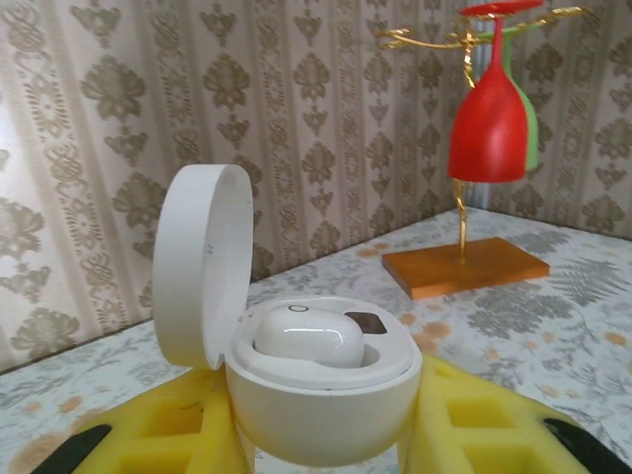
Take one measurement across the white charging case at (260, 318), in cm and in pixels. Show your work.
Physical size ≈ 5.5 cm
Edge pixels: (160, 220), (390, 445)
Size in pixels = √((390 - 160)² + (445 - 220)²) = 322 px
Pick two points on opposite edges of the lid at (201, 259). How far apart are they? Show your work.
Physical size ≈ 3.5 cm
Edge pixels: (194, 366), (209, 165)
Size in pixels = √((209 - 194)² + (366 - 165)²) = 202 px
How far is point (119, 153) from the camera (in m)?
0.465
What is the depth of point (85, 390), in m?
0.397
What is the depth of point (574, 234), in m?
0.683
